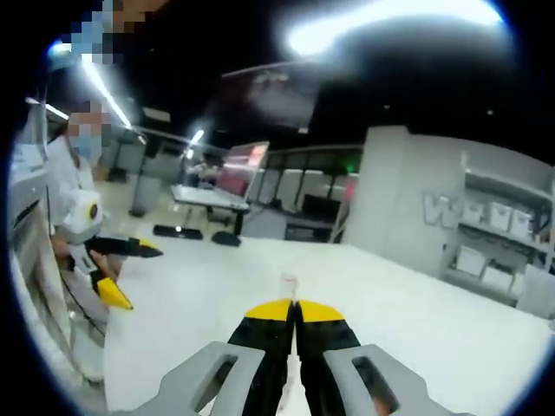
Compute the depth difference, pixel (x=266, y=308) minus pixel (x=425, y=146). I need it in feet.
about -7.1 ft
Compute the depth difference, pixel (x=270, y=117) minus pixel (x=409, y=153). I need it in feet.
about -6.0 ft
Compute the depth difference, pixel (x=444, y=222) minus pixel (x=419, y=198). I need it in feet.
about -1.1 ft
